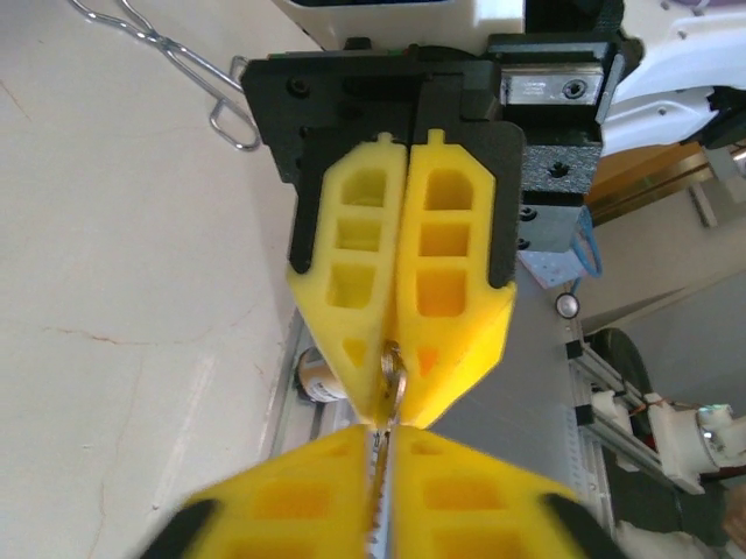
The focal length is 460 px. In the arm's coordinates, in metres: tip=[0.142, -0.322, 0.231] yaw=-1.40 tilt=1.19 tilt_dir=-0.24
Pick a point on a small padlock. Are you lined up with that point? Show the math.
Small padlock: at (393, 365)
Where the gripper would land if lowered vertically: (76, 519)
Error right in the image: about -0.001 m
Error up in the image: about 0.016 m
Image right, in the arm's axes = (cos(yaw), sin(yaw)) = (cos(-1.40), sin(-1.40)) = (0.170, -0.985)
Image up, in the arm's axes = (-sin(yaw), cos(yaw)) = (0.985, 0.170)
Move = error right * image right + error up * image up = -0.001 * (0.170, -0.985) + 0.016 * (0.985, 0.170) = (0.016, 0.004) m
New position = tip + move = (0.142, -0.322) + (0.016, 0.004) = (0.158, -0.318) m
Distance to move = sqrt(0.016^2 + 0.004^2) = 0.016 m
Lined up (within 0.02 m)? 0.016 < 0.02, so yes
